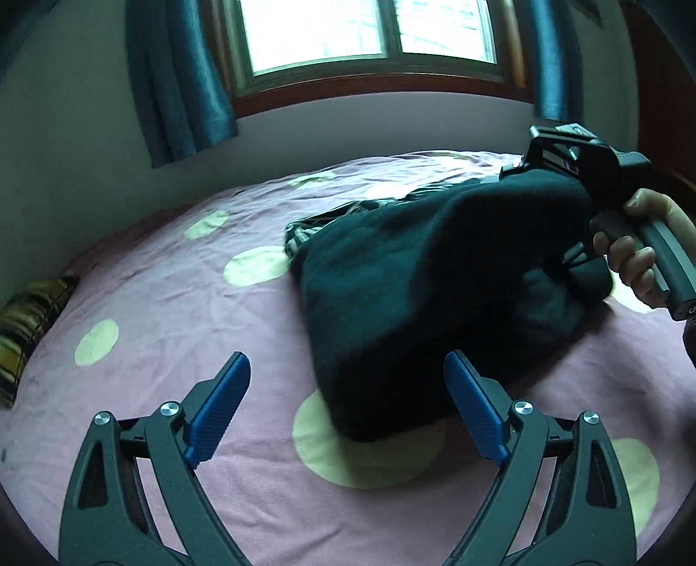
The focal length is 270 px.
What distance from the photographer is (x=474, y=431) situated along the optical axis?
0.077m

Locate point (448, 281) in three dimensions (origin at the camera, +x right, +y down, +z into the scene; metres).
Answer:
(0.045, -0.001, 0.113)

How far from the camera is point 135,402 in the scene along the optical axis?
188mm

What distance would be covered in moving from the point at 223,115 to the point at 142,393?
0.717 m

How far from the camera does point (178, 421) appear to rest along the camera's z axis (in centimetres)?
6.3

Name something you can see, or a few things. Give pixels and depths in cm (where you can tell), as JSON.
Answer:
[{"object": "bedsheet", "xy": [183, 313], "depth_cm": 29.8}, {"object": "window", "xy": [369, 38]}]

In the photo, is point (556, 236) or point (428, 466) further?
point (428, 466)

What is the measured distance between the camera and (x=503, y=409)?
0.069 m

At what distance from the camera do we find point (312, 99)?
660 mm

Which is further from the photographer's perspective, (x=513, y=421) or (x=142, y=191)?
(x=142, y=191)

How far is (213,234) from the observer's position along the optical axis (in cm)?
47.2

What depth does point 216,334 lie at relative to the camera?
266 millimetres

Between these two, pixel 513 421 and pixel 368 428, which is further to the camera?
pixel 368 428

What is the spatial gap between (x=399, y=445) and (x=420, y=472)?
2.6 centimetres

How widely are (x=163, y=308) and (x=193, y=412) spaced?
32.2cm

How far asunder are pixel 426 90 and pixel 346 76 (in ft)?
0.878

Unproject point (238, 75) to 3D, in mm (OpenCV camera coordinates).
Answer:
(-352, -678, 624)

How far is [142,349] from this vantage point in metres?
0.251
